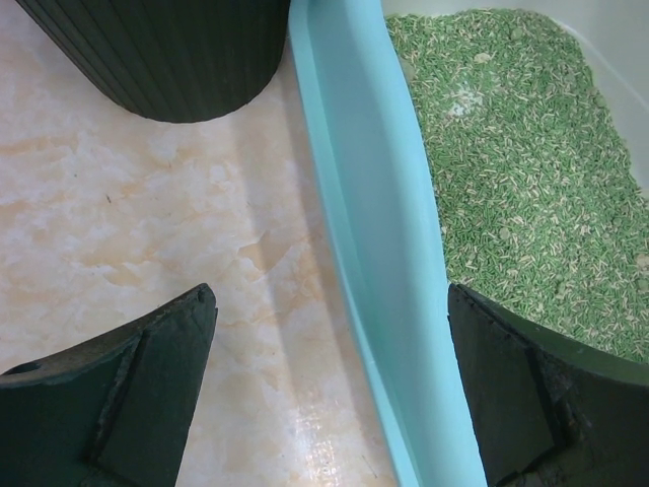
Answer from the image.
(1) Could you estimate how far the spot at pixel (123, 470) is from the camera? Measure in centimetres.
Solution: 8.5 centimetres.
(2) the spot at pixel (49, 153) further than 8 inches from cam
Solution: Yes.
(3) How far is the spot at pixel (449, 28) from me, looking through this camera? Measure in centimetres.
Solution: 37.4 centimetres.
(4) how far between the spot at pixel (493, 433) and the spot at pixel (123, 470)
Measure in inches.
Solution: 3.6 inches.
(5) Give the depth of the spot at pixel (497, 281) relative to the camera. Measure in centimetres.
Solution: 32.5 centimetres.
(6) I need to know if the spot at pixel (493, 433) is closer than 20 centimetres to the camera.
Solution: Yes.
